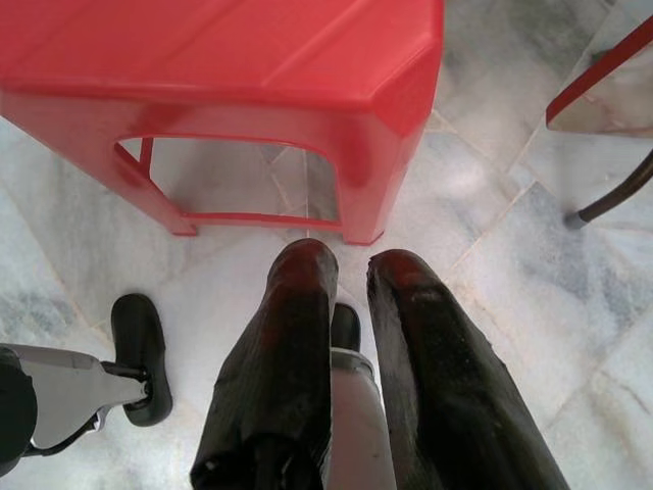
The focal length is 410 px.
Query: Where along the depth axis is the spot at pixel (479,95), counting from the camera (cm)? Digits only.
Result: 67.8
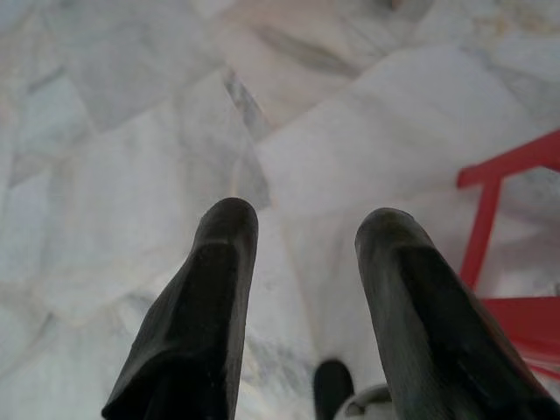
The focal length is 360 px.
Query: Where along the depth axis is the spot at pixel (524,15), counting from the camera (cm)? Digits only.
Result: 83.7
